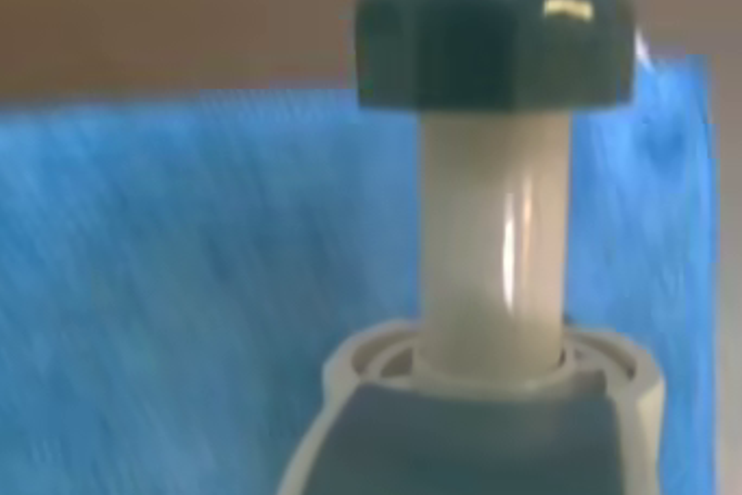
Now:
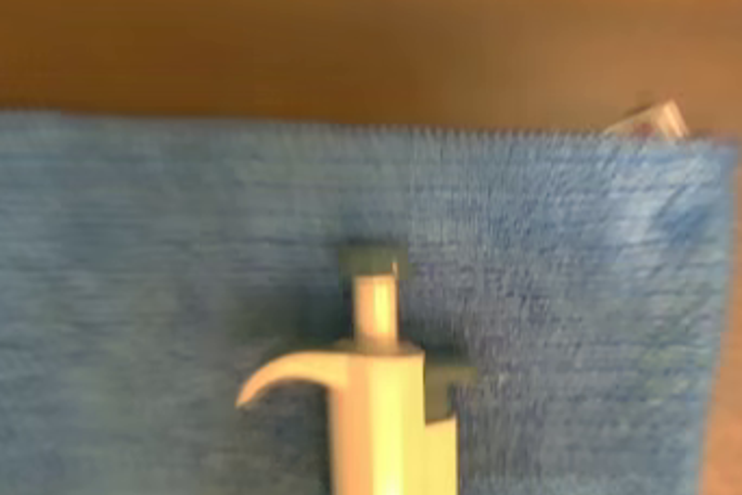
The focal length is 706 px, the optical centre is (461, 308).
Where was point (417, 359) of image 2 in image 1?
moved
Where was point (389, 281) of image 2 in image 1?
moved
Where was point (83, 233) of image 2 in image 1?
[130, 209]
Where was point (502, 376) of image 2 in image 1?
hidden
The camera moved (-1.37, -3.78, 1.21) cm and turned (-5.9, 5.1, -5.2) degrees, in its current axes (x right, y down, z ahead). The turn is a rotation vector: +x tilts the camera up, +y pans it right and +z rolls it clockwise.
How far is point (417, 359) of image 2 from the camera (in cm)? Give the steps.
Same point in image 1: it moved, so can't triangulate
Depth ≈ 16.1 cm
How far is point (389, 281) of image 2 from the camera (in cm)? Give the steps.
Same point in image 1: it moved, so can't triangulate
Depth ≈ 16.3 cm
